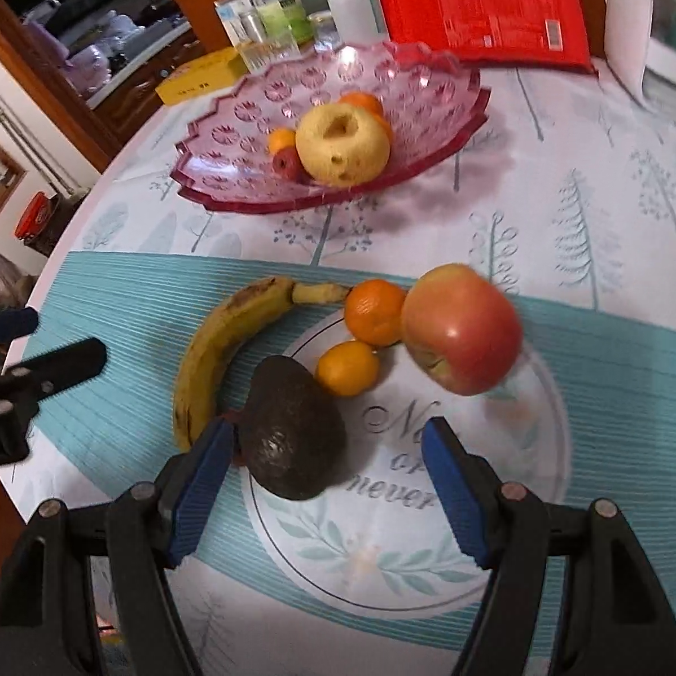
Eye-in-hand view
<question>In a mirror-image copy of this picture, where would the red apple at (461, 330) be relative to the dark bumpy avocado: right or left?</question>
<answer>Left</answer>
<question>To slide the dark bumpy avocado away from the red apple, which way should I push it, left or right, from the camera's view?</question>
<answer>Left</answer>
